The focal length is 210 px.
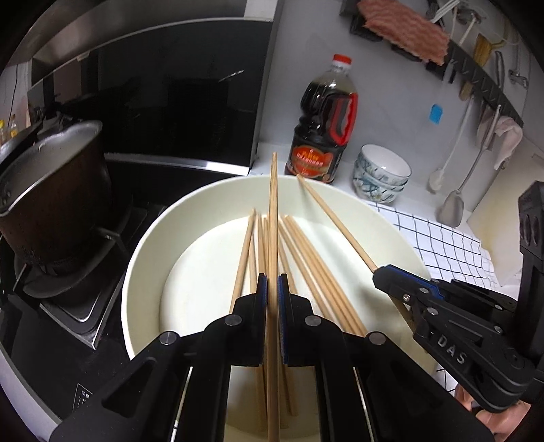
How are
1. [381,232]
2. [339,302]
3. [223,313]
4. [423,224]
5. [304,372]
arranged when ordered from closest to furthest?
[304,372], [223,313], [339,302], [381,232], [423,224]

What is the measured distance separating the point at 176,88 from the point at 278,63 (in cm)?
19.8

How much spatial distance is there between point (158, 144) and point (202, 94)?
149 millimetres

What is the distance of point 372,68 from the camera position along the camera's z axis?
0.946ft

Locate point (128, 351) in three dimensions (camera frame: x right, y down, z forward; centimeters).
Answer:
(-8.8, 7.6, 8.8)

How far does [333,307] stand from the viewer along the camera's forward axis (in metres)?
0.19

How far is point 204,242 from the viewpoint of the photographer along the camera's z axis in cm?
22.9

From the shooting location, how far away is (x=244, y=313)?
8.4 cm

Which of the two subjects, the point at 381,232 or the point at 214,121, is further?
the point at 214,121

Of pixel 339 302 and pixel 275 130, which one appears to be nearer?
pixel 339 302

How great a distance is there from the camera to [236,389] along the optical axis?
0.13m

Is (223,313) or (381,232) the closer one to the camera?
(223,313)

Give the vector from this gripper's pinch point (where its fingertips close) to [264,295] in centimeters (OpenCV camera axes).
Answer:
(-0.4, -0.1, -3.2)

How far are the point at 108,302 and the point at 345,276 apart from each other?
0.28 meters

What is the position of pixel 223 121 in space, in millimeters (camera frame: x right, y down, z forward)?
(-87, -189, 331)

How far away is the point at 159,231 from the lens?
169mm

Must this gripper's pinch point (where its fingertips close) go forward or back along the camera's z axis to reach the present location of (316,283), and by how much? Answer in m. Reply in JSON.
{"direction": "forward", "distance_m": 0.084}

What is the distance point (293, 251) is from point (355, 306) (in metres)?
0.10

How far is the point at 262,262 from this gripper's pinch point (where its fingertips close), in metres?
0.09

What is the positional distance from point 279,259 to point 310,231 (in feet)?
0.22

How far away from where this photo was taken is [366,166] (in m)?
0.35

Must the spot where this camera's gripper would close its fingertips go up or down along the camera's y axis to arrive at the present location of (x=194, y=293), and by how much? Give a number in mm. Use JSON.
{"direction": "down", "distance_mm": 29}

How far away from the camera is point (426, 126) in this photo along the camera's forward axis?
0.34 metres

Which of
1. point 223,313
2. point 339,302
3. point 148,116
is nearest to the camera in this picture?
point 223,313

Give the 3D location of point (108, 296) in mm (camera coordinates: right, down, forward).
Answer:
(-185, 79, 173)

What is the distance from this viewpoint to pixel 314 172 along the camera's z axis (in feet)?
1.16

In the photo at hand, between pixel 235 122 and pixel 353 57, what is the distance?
27.1 centimetres
